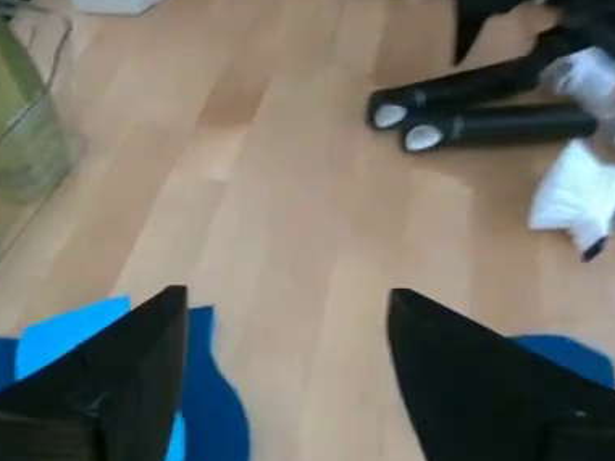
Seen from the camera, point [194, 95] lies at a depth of 48 cm.
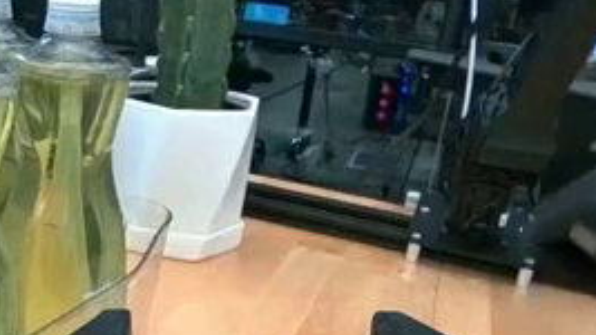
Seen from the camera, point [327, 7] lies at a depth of 393 cm.
